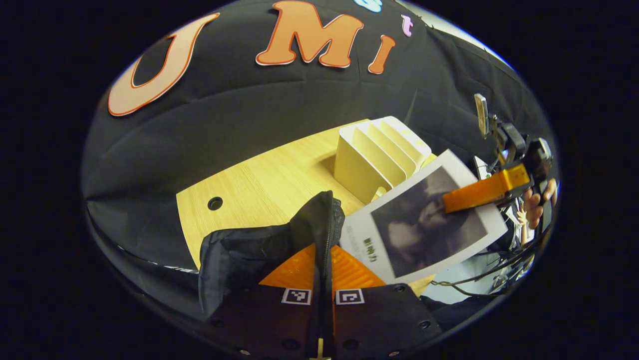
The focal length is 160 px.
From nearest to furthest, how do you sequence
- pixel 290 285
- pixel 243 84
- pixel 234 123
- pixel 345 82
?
pixel 290 285 → pixel 243 84 → pixel 234 123 → pixel 345 82

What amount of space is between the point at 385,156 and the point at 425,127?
2.684 ft

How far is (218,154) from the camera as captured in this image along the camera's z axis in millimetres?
481

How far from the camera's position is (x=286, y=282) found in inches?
3.16

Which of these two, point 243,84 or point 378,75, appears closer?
point 243,84

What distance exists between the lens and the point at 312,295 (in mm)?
66

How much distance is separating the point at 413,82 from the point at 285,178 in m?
1.087

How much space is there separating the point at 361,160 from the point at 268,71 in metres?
0.410

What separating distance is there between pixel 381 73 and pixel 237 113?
70.5 centimetres

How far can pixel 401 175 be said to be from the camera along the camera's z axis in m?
0.442

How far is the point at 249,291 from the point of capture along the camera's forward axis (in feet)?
0.205

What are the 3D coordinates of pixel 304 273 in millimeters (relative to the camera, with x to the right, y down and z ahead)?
(-10, 67, 92)

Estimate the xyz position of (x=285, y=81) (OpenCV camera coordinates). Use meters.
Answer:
(-0.108, -0.375, 0.403)

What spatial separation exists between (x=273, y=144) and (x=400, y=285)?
2.199ft

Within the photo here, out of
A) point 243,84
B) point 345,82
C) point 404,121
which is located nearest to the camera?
point 243,84

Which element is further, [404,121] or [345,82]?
[404,121]

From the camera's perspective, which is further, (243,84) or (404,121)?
(404,121)

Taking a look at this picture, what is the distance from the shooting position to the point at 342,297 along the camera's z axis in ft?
0.207

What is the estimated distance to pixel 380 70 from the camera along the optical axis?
546mm

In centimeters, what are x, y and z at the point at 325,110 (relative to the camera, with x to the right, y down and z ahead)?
(2.7, -37.9, 64.3)

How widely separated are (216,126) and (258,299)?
20.28 inches

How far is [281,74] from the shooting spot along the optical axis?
37.2cm

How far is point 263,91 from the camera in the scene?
1.284 feet
